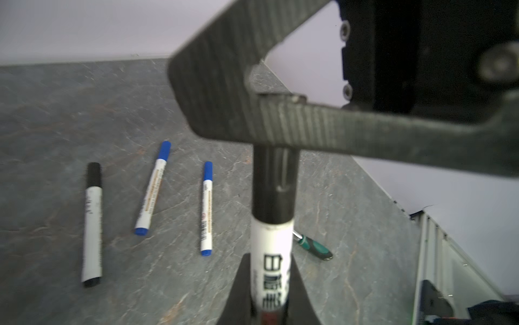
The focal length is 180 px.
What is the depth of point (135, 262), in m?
0.212
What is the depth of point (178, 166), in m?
0.296
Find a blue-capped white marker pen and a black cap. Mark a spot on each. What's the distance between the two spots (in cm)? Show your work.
Blue-capped white marker pen: at (146, 211), depth ≈ 23.3 cm
Black cap: at (94, 167), depth ≈ 23.6 cm
Difference in the image plane ≈ 8.8 cm
Depth difference = 23.6 - 23.3 = 0.3 cm
Total distance = sqrt(difference in the image plane^2 + depth difference^2) = sqrt(8.8^2 + 0.3^2) = 8.8 cm
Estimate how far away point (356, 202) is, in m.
0.436
